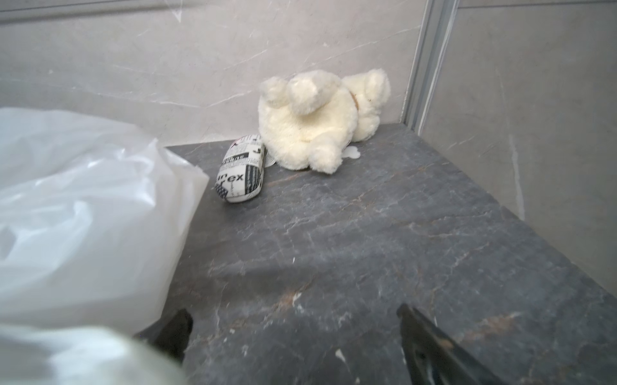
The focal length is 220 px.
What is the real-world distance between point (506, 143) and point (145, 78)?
619 millimetres

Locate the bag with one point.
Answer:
(84, 206)

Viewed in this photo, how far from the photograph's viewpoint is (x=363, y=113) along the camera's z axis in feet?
1.192

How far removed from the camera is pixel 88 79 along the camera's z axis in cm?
40.4

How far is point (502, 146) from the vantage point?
0.324 meters

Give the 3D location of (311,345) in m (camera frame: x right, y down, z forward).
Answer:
(0.011, 0.110, 0.166)

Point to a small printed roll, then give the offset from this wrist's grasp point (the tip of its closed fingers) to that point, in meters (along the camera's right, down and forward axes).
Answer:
(240, 173), offset (-0.075, -0.074, 0.188)

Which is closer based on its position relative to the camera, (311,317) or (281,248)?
(311,317)

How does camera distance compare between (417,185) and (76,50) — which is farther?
(76,50)

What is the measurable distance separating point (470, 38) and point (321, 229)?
0.396 meters

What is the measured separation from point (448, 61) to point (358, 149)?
0.764ft

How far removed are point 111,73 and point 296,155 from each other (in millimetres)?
388

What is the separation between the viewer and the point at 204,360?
16.2 cm

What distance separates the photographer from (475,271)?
203mm

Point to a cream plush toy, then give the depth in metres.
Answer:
[310, 123], 0.311 metres

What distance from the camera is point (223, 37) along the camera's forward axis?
385 millimetres

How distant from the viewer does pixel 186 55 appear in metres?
0.397

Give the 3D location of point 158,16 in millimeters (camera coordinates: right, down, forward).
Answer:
(-233, -278, 363)

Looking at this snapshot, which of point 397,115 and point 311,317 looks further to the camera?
point 397,115

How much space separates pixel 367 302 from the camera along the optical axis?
18.7 centimetres
